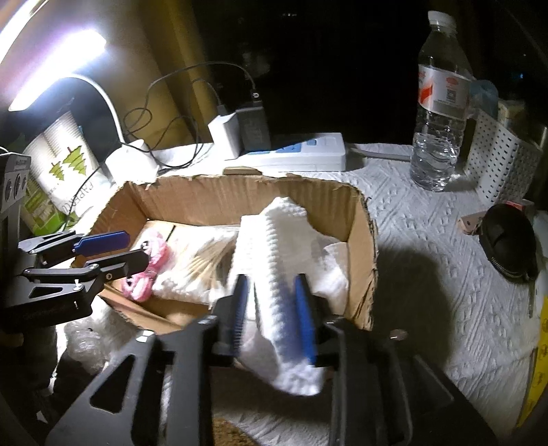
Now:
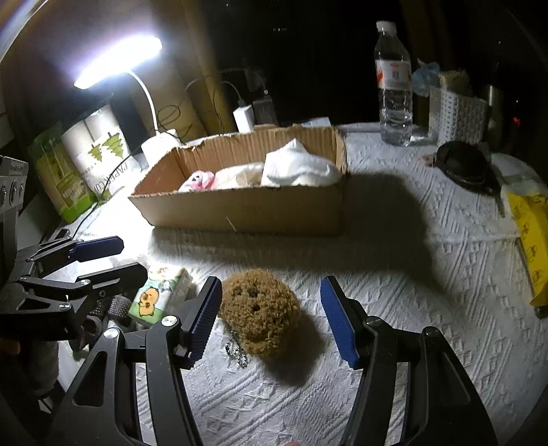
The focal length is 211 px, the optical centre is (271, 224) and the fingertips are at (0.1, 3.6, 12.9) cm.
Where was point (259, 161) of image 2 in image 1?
[234, 223]
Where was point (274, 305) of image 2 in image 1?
out of view
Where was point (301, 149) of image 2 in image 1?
[297, 215]
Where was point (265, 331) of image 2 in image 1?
out of view
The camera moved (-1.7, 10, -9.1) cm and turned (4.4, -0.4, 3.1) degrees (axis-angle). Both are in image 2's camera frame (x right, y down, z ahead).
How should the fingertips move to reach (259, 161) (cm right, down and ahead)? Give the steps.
Match in image 1: (234, 223)
Lens distortion: small
Without the rotation = (234, 223) rotated by (-4.4, 0.4, -3.1) degrees = (236, 241)
Shift in y = 241 - 161 = 80 px
Pixels from centre = 241 - 224 = 17 px
Depth = (focal length · move down - pixels from centre · move ahead) / shift = (211 · 10 - 17 · (-9.1)) / 80 = (2110 - (-154.7)) / 80 = 2264.7 / 80 = 28.3 cm
Right of the camera ≈ -1.6 cm
Down from the camera ≈ -8.6 cm
From the fingertips = (right, down, depth) - fingertips = (-1.6, -8.6, 28.3) - (0.1, 3.6, 12.9) = (-1.7, -12.2, 15.4) cm
Between the fingers? no
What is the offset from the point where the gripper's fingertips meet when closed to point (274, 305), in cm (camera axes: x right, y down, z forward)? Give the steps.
Match in image 1: out of view, so can't triangulate
Depth ≈ 13.5 cm
Right of the camera ≈ 0.2 cm
Down from the camera ≈ 5.5 cm
From the fingertips = (right, down, depth) - fingertips = (0.2, 5.5, 13.5) - (0.1, 3.6, 12.9) = (0.1, 1.9, 0.6) cm
Between the fingers? no
